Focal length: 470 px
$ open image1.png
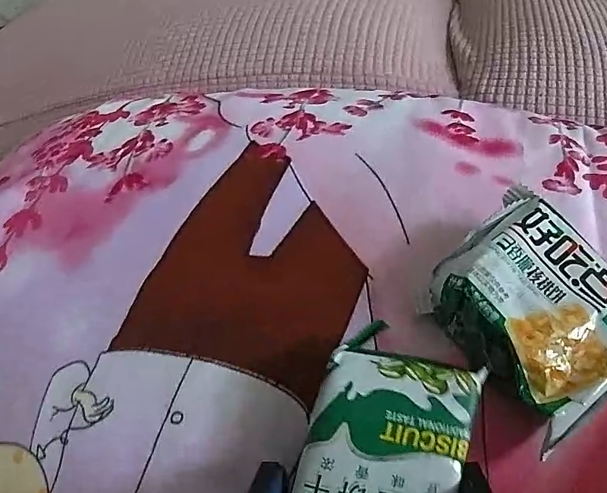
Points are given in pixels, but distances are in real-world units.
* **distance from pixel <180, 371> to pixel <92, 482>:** 0.048 m
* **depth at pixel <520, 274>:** 0.129 m
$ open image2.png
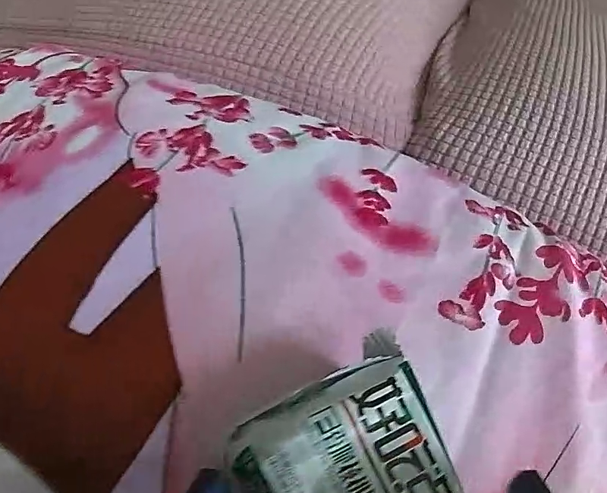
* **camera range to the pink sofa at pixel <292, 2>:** 0.293 m
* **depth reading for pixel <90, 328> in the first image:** 0.165 m
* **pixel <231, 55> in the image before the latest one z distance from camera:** 0.333 m
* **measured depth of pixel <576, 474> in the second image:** 0.134 m
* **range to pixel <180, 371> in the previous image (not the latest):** 0.147 m
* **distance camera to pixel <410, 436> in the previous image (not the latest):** 0.102 m
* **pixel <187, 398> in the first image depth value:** 0.140 m
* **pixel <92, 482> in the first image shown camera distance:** 0.126 m
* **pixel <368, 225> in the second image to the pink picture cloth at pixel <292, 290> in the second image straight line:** 0.043 m
